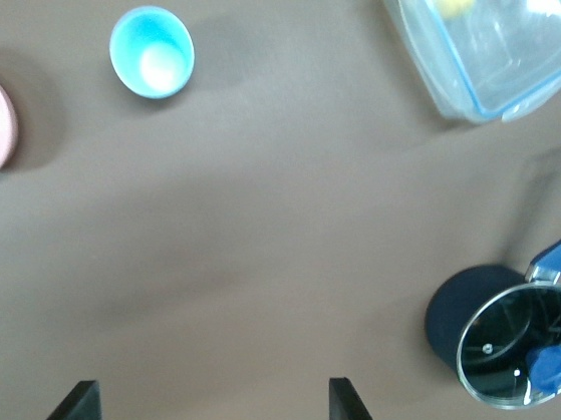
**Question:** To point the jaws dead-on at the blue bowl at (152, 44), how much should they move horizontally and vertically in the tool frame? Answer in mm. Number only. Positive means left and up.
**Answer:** [+86, +246]

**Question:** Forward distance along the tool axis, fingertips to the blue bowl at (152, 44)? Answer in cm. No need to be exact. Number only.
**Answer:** 29

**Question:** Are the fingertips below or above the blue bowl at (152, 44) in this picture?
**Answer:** below

